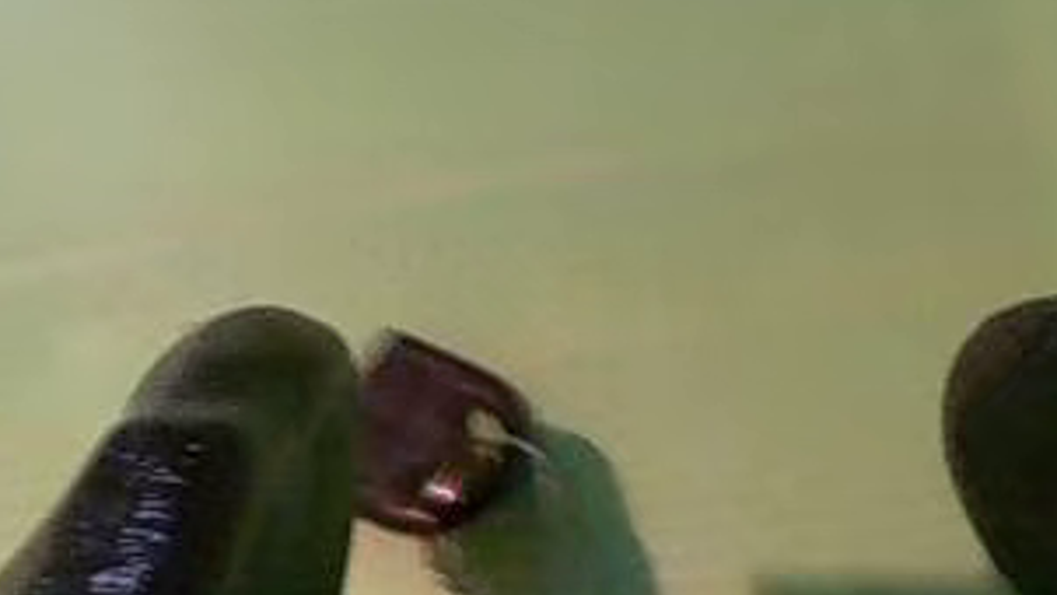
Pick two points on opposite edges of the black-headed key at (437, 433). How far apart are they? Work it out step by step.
Actual span ≈ 2.0 cm
Opposite edges: (395, 529), (469, 363)
Span in the image = √((469 - 395)² + (529 - 363)²) = 182 px
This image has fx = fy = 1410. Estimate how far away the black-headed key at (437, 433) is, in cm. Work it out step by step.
Depth = focal length × actual span / span in the image = 1410 × 2.0 / 182 = 15.5 cm
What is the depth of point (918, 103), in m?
0.169
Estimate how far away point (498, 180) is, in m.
0.171
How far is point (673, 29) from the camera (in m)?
0.180
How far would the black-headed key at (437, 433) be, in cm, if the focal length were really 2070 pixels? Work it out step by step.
Depth = focal length × actual span / span in the image = 2070 × 2.0 / 182 = 22.7 cm
